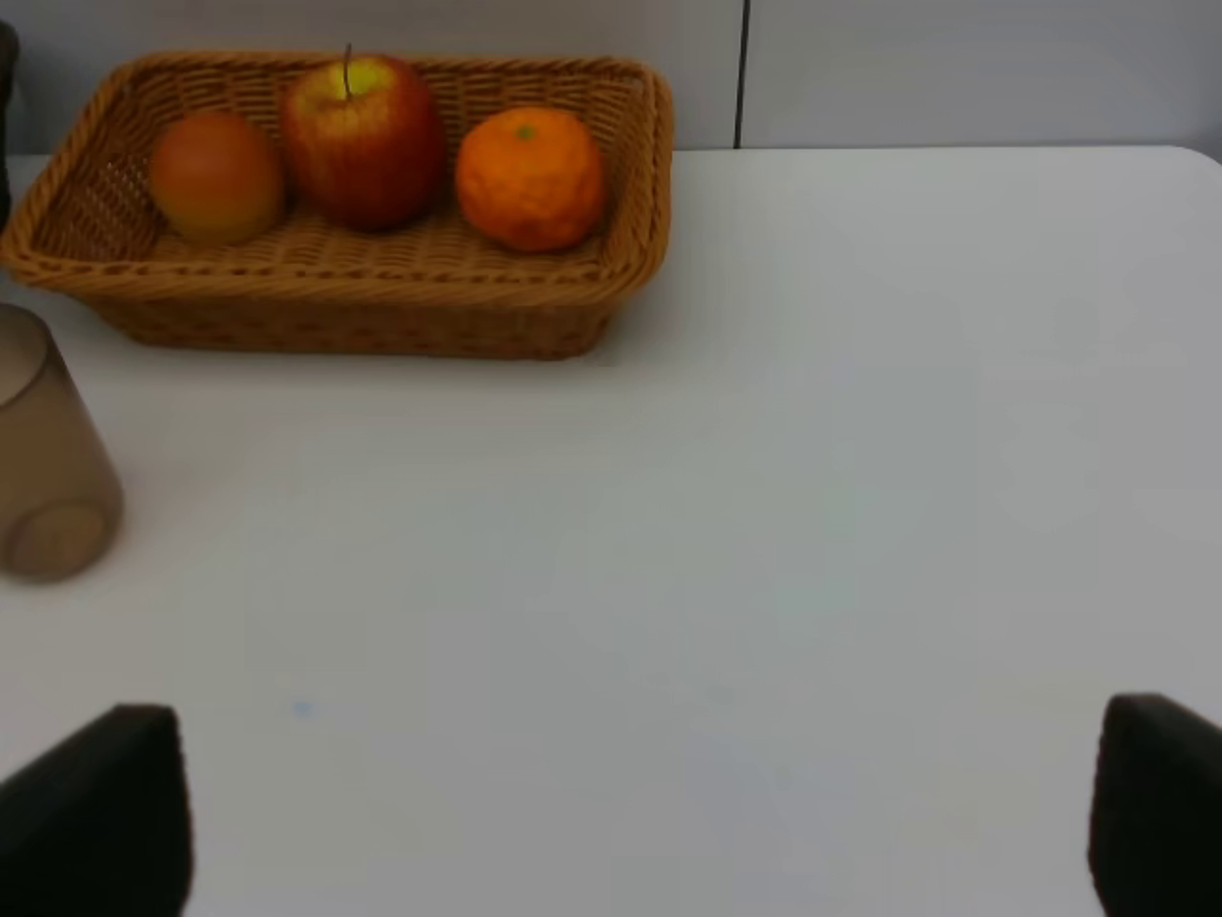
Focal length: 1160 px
Query: Moving the red apple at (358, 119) toward the tan basket at (426, 287): up or down, as seen in the picture? Answer in JSON.
Result: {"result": "down"}
Query: Would the red apple turn out too wide for fingers spreading to 5.6 inches? Answer in JSON.
Result: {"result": false}
